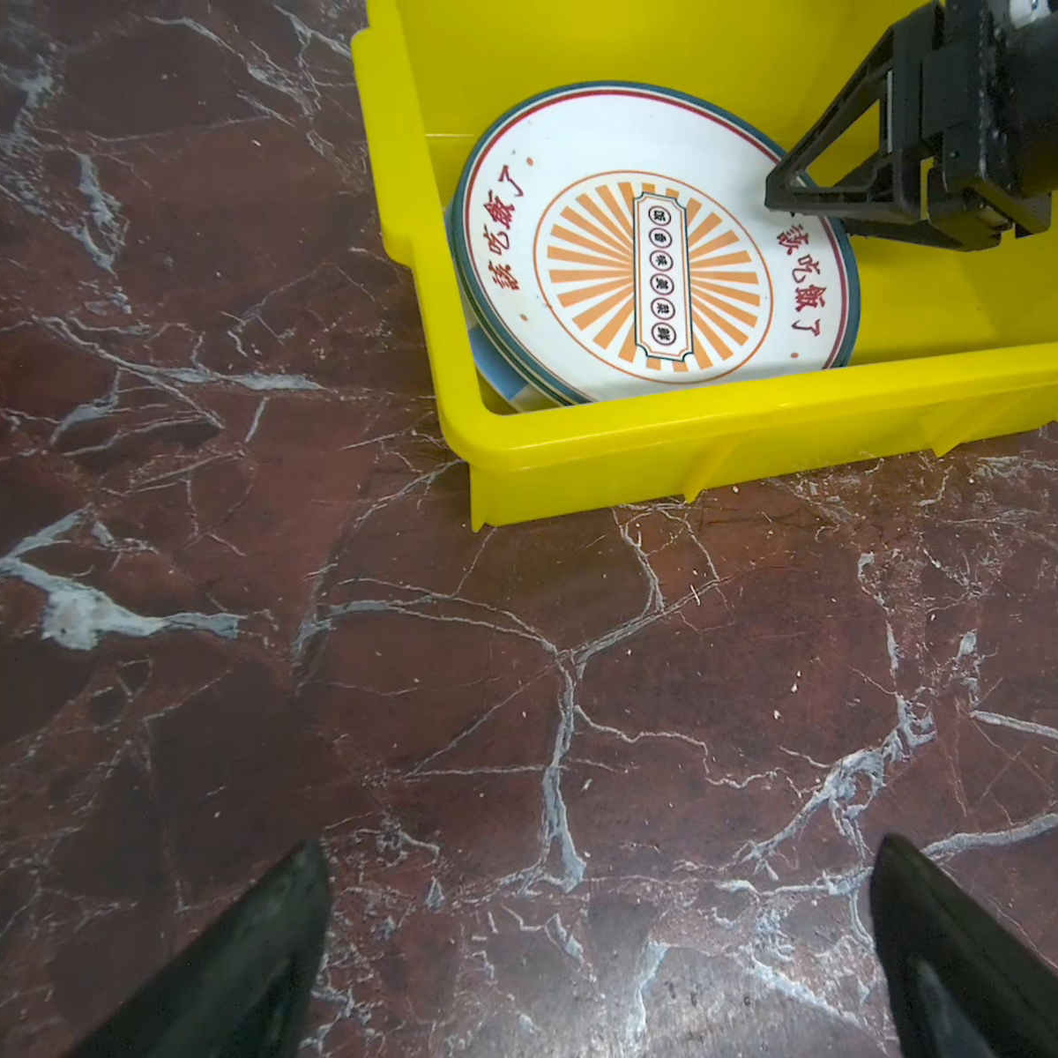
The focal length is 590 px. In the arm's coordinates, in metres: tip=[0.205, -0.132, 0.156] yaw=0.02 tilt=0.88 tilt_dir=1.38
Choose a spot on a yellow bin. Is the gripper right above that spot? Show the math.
Yellow bin: pixel (991, 310)
Where the gripper would land: (500, 822)
Error right in the image ~ 0.292 m
Error up in the image ~ 0.269 m
Image right, in the arm's axes = (cos(yaw), sin(yaw)) = (cos(0.02), sin(0.02)) = (1.000, 0.020)
Image up, in the arm's axes = (-sin(yaw), cos(yaw)) = (-0.020, 1.000)
Move = error right * image right + error up * image up = 0.292 * (1.000, 0.020) + 0.269 * (-0.020, 1.000) = (0.287, 0.275) m
Target = tip + move = (0.205, -0.132) + (0.287, 0.275) = (0.492, 0.143) m
Length of the move = sqrt(0.287**2 + 0.275**2) = 0.397 m
Lined up (within 0.02 m)? 0.397 >= 0.02, so no
